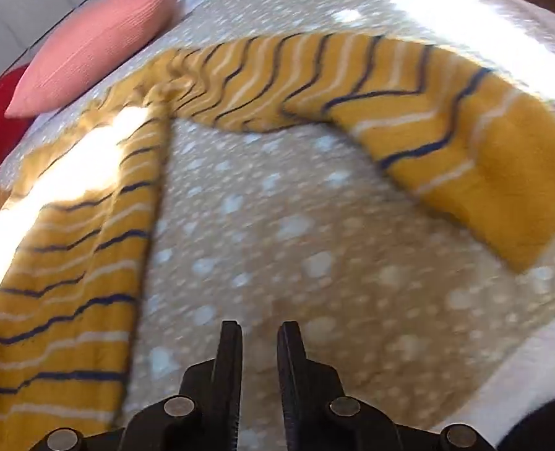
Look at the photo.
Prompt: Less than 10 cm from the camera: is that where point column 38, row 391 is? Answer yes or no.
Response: No.

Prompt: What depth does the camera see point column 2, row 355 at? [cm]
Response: 20.6 cm.

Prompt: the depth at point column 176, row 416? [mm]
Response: 71 mm.

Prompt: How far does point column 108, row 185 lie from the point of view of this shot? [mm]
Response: 299 mm.

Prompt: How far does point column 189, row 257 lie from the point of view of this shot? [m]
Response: 0.218 m.

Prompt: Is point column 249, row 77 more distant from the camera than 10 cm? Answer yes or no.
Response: Yes.

